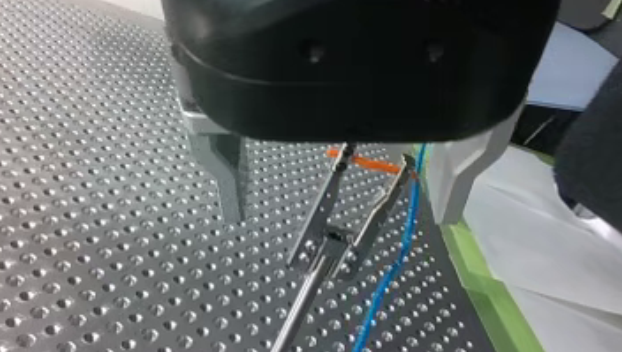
Between pixel (x=485, y=267) and the clip at (x=327, y=241), the greater distance from the camera belongs to pixel (x=485, y=267).
Pixel (x=506, y=301) is at a depth of 478 mm.
From the viewpoint of this photo, pixel (x=103, y=41) is 650 mm away.
From the viewpoint of this photo, pixel (x=269, y=276) is 387 mm away.
Pixel (x=506, y=301) and the clip at (x=327, y=241) sit about 311 mm from each other.
Going straight from pixel (x=186, y=181) to pixel (x=444, y=234) covers 261 mm.
